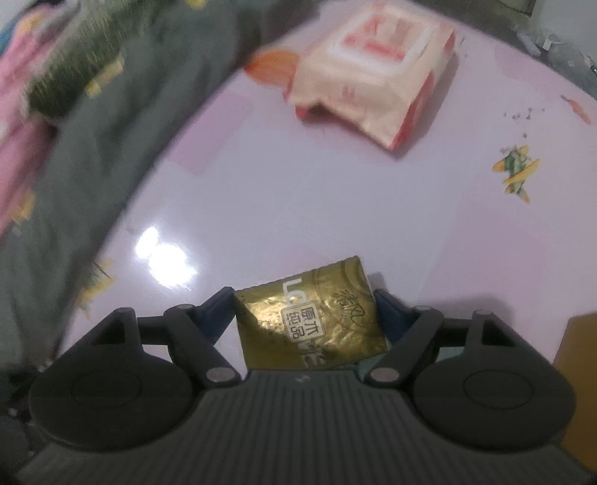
Depth to the gold tissue pack at x=313, y=317, please.

11.5 cm

Depth to the surface at x=499, y=195, please.

19.8 cm

Depth to the surface at x=321, y=291, please.

11.8 cm

Depth to the surface at x=322, y=191, please.

22.3 cm

Depth to the surface at x=374, y=155, please.

22.7 cm

Depth to the surface at x=534, y=271, please.

17.2 cm

I'm trying to tell which is farther from the camera, the surface at x=164, y=165 or the surface at x=465, y=252.

the surface at x=164, y=165

